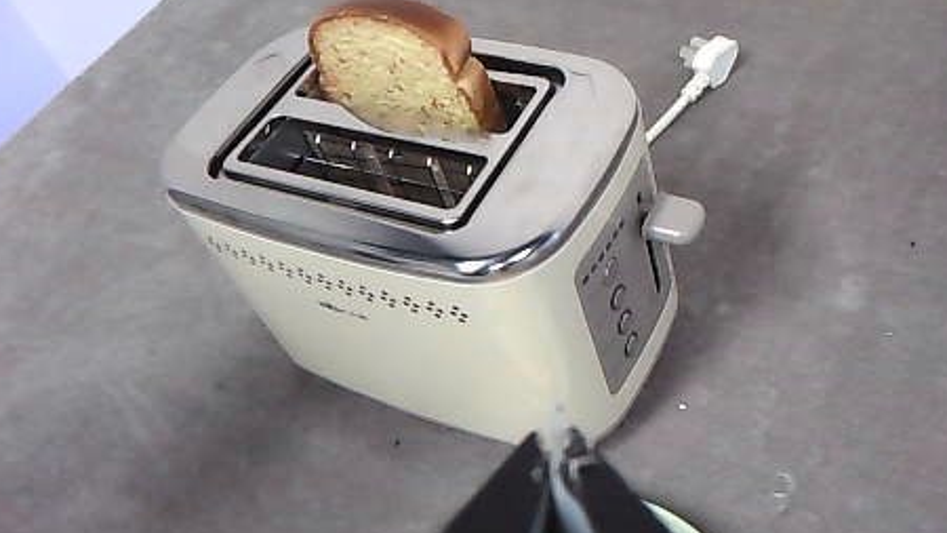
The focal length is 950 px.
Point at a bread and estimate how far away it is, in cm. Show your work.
Pixel: (392, 55)
Edge pixels: (407, 1), (407, 133)
Span in the image = 133 - 1 = 132 px
Physical span ≈ 6.7 cm
Distance from the camera = focal length × physical span / span in the image = 950 × 6.7 / 132 = 48.2 cm
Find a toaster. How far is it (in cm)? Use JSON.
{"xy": [476, 281], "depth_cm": 41.7}
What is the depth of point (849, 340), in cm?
55.7
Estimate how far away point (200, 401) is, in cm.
63.7
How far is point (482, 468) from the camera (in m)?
0.557
